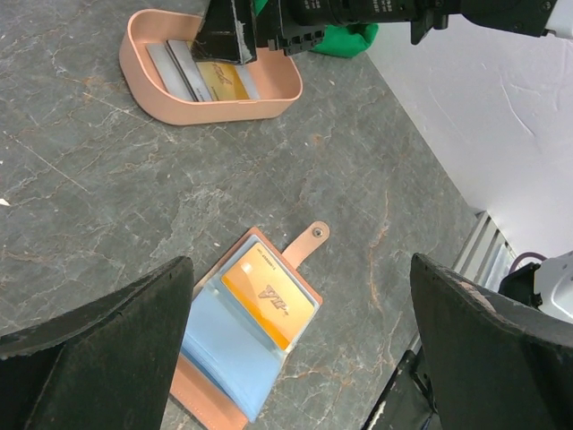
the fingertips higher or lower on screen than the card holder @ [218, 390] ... Higher.
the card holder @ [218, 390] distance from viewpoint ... 0.279 meters.
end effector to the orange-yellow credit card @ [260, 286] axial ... 0.090 meters.
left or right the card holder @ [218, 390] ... Left.
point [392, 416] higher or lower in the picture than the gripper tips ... Lower.
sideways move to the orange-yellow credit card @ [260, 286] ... Left: 0.037 meters.
